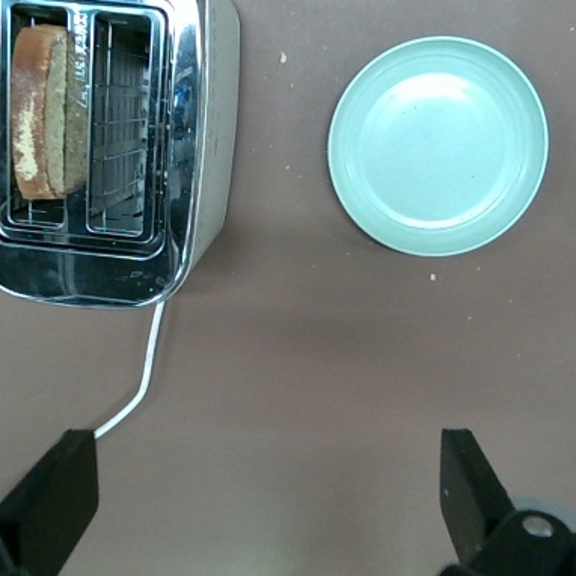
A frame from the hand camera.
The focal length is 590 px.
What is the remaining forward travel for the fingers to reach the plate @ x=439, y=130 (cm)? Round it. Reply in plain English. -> The approach-axis offset between the TCP and the plate @ x=439, y=130 is 39 centimetres.
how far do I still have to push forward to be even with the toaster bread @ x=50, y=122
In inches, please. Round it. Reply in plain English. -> For the fingertips to be even with the toaster bread @ x=50, y=122, the arm must advance 7 inches.
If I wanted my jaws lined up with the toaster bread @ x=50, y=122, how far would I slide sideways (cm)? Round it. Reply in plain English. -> Seen from the wrist camera, the toaster bread @ x=50, y=122 is offset from the fingertips by 14 centimetres to the left.
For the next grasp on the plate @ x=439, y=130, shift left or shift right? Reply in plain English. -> Relative to the end effector, the plate @ x=439, y=130 falls on the right.
